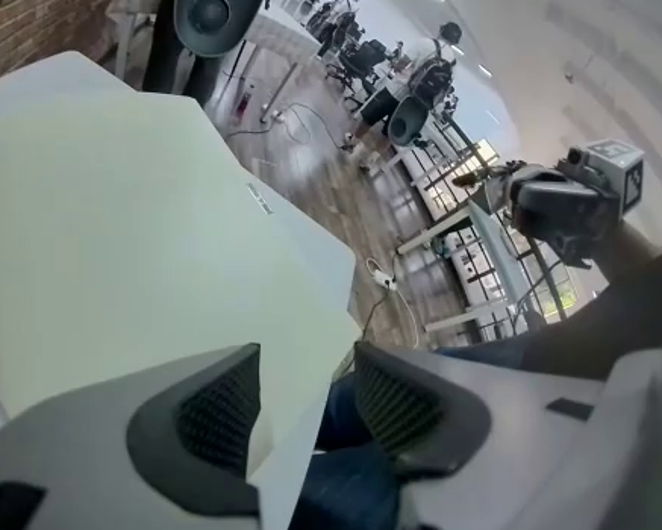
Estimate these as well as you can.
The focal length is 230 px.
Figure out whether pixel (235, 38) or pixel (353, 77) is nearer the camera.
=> pixel (235, 38)
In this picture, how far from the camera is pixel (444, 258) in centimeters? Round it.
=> about 263 centimeters
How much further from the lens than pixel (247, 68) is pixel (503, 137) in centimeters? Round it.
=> about 156 centimeters
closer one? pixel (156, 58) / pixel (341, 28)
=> pixel (156, 58)
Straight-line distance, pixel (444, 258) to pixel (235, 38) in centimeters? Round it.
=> about 279 centimeters
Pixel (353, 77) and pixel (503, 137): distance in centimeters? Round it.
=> about 285 centimeters
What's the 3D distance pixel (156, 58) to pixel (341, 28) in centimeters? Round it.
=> about 411 centimeters
